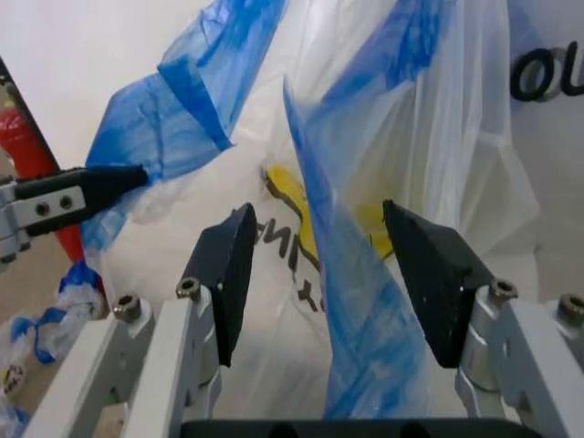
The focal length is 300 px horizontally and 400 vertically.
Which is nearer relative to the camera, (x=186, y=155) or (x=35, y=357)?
(x=186, y=155)

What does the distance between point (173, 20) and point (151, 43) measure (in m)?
0.05

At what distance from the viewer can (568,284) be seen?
0.939ft

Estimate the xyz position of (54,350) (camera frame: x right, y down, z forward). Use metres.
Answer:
(-0.584, 0.240, 0.728)

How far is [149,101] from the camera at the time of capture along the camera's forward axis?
167mm

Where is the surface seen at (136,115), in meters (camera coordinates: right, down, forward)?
(-0.088, -0.046, 0.169)

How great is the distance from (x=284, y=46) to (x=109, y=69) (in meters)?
0.30

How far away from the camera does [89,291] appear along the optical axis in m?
0.77

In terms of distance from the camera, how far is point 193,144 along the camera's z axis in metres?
0.18

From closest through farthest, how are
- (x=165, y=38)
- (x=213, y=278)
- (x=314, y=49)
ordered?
1. (x=213, y=278)
2. (x=314, y=49)
3. (x=165, y=38)

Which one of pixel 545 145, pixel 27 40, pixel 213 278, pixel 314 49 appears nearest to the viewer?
pixel 213 278

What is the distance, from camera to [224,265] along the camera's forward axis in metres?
0.10

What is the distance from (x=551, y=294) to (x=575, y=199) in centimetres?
8.6

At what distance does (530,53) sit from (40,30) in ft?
2.16

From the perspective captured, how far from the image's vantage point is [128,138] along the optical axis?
0.17m

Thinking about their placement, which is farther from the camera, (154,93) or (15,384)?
(15,384)

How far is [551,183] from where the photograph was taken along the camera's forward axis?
0.827ft

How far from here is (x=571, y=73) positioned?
212mm

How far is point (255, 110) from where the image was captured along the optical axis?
36.4cm

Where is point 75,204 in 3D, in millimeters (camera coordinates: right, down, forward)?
(-113, -7, 155)

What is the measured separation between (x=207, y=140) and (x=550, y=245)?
31.8 centimetres

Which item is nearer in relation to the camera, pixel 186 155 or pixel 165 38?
pixel 186 155

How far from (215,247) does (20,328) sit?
90.1 cm
